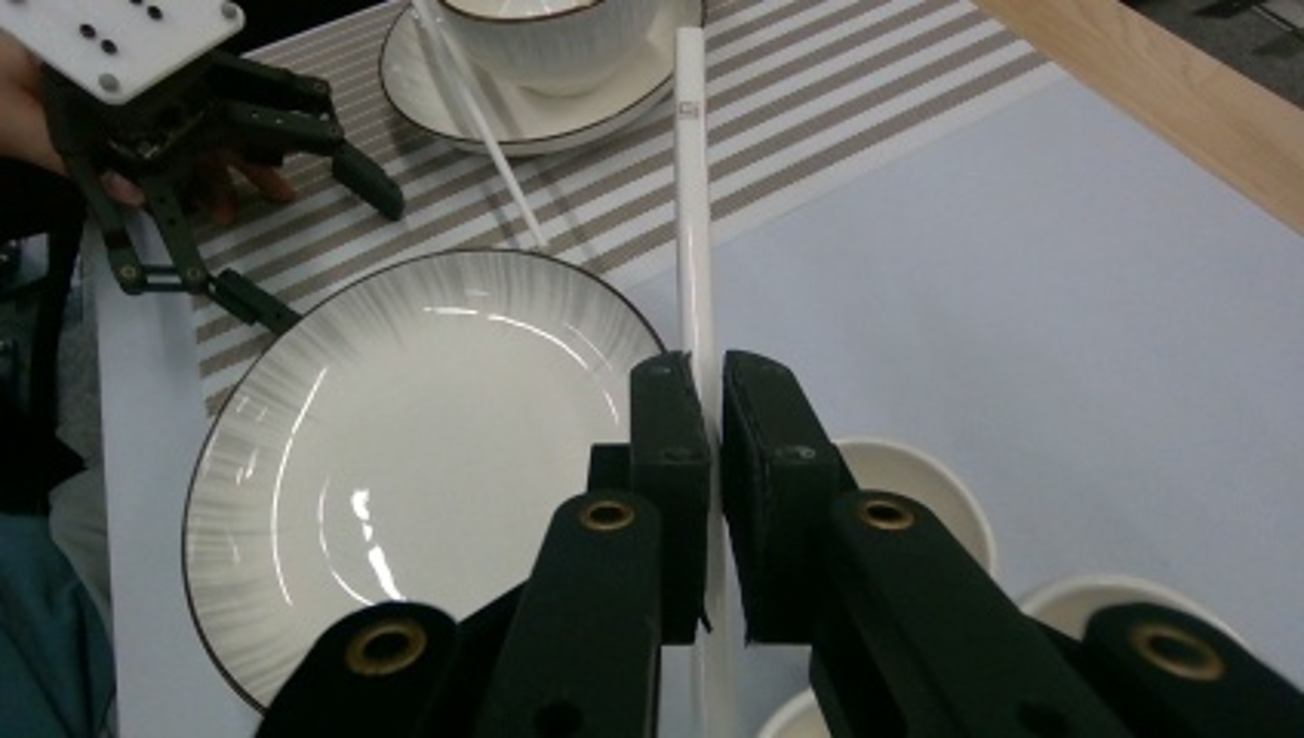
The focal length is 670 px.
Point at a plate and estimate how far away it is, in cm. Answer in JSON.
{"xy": [410, 422], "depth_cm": 27.4}
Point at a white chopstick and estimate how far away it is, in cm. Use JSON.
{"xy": [432, 47], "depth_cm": 38.7}
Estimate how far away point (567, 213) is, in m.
0.335
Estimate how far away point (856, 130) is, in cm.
33.9
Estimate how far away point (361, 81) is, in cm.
41.1
